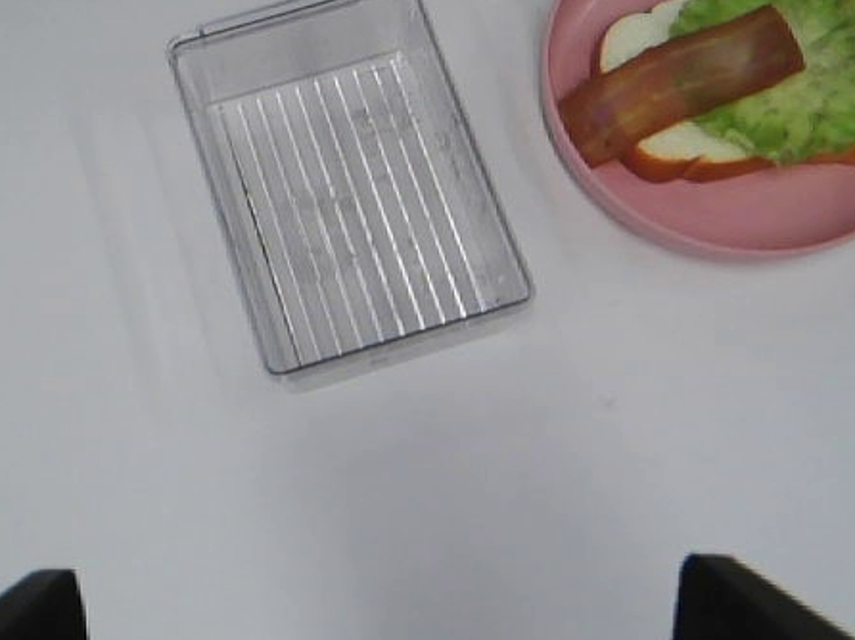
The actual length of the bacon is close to 12.2 centimeters.
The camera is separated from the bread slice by 48.7 centimeters.
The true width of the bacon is 4.1 centimeters.
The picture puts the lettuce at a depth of 48.8 centimeters.
